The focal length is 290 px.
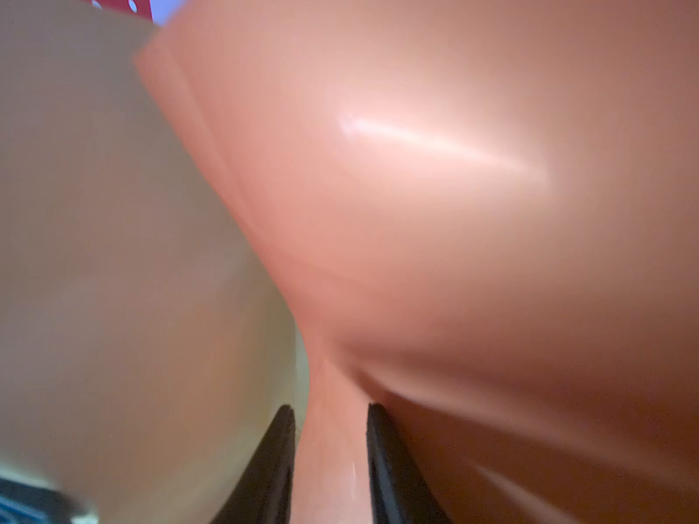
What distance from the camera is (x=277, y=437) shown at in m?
0.078

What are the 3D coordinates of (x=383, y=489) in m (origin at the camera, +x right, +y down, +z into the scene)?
(0.008, 0.053, 0.074)

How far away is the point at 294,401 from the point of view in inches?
5.80

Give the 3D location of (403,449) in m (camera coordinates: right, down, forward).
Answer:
(0.013, 0.044, 0.076)

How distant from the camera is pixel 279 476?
73mm

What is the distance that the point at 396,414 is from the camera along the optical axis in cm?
9.9

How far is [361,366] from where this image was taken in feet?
0.332

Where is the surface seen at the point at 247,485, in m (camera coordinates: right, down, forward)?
(-0.022, 0.045, 0.063)

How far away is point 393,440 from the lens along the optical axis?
78 millimetres

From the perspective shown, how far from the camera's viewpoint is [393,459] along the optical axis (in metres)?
0.072

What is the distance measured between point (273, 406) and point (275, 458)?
8.1 cm

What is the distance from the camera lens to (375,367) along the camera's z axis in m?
0.098

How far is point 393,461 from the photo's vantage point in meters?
0.071
